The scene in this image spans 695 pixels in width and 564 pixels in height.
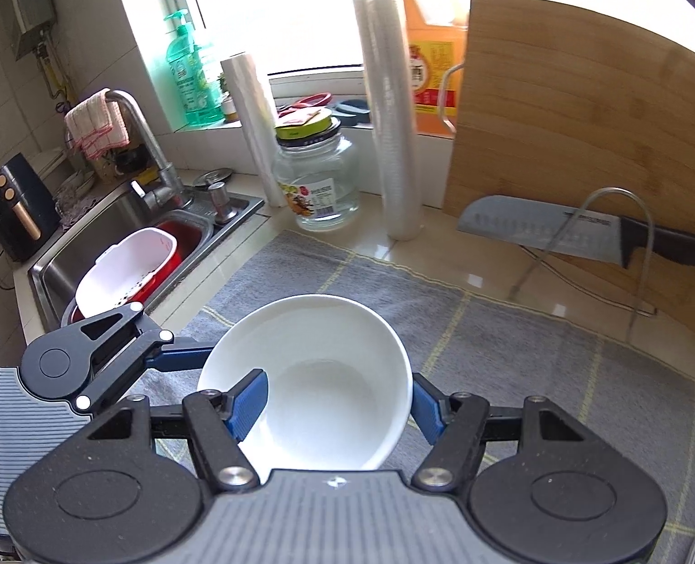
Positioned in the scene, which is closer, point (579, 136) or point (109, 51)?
point (579, 136)

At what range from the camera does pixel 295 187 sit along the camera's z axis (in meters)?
0.40

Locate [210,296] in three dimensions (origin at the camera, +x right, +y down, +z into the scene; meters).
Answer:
(-0.172, 0.017, 0.401)

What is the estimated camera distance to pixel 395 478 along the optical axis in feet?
0.17

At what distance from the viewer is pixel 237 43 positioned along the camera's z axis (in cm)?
57.5

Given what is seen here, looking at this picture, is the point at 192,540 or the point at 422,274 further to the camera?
the point at 422,274

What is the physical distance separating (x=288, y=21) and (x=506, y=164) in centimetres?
51.9

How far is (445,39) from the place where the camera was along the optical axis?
286 millimetres

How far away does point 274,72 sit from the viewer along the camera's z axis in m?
0.59

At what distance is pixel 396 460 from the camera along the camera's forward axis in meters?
0.23

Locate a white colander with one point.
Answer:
[125, 270]

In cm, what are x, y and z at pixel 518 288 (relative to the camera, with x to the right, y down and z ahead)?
(18.1, 0.5, 32.7)

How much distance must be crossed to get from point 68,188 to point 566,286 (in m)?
1.18

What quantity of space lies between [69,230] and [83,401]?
2.996 ft

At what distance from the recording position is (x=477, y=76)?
10.43 inches

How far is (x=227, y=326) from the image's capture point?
1.180 ft

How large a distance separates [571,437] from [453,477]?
0.04 metres

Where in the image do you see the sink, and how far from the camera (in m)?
(88, 242), 0.739 m

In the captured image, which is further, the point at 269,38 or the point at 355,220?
the point at 269,38
